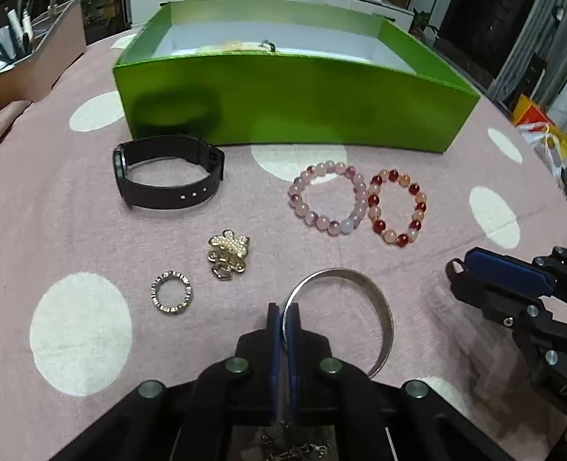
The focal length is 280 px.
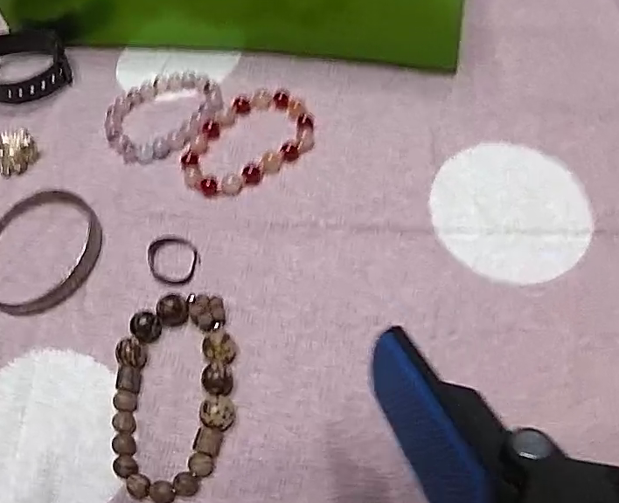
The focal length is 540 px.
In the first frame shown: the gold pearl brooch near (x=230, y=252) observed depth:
0.135 metres
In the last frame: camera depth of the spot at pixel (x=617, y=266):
0.194 metres
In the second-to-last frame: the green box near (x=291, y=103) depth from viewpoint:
0.168 metres
